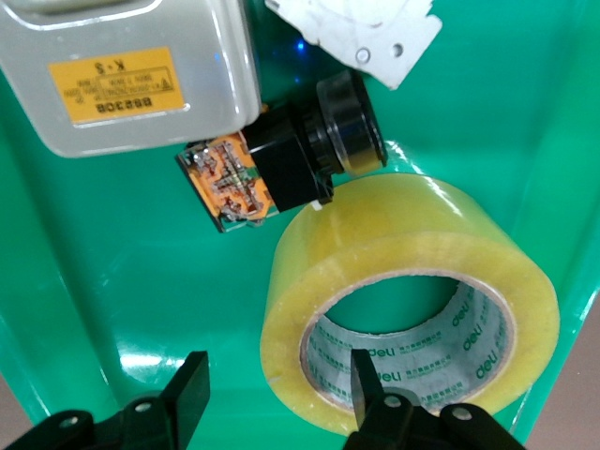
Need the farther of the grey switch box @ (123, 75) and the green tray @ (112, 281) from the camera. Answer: the green tray
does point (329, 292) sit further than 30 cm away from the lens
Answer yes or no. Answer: no
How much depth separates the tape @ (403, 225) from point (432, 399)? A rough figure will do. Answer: about 4 cm
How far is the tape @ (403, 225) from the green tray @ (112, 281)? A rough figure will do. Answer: about 14 cm
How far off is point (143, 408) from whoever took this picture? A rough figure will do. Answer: about 11 cm
